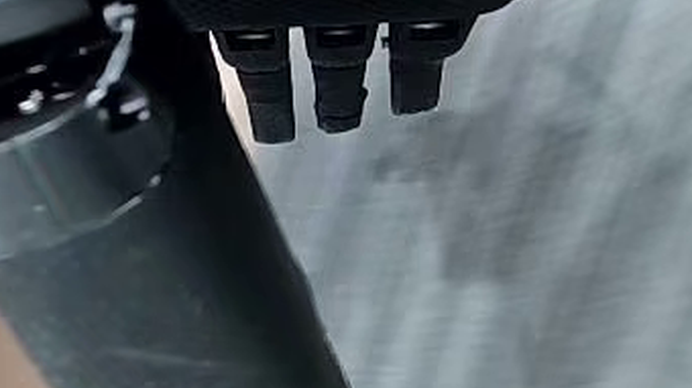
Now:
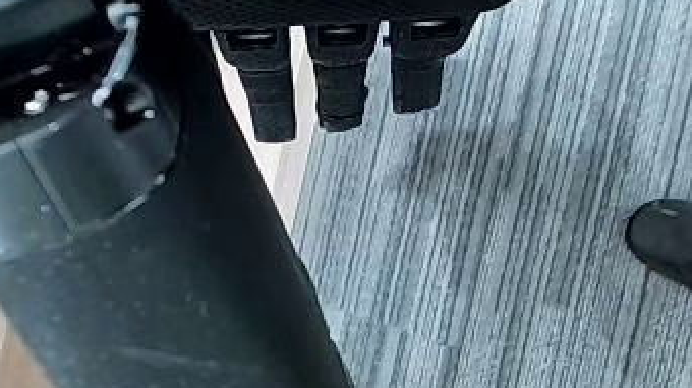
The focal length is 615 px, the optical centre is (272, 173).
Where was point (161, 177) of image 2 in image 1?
on the gripper
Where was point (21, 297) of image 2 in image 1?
on the gripper
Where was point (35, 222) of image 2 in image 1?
on the gripper
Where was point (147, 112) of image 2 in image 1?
on the gripper
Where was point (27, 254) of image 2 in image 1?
on the gripper
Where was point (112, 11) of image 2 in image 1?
on the gripper
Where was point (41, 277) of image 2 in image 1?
on the gripper
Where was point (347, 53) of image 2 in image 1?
on the gripper
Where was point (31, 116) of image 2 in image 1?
on the gripper
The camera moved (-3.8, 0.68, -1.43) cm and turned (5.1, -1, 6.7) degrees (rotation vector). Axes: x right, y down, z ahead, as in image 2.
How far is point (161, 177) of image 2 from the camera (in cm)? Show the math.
In image 1: it moves with the camera, so can't triangulate
Depth by eye: about 7.1 cm
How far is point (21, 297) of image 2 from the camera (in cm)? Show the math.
In image 1: it moves with the camera, so can't triangulate
Depth by eye: about 7.3 cm
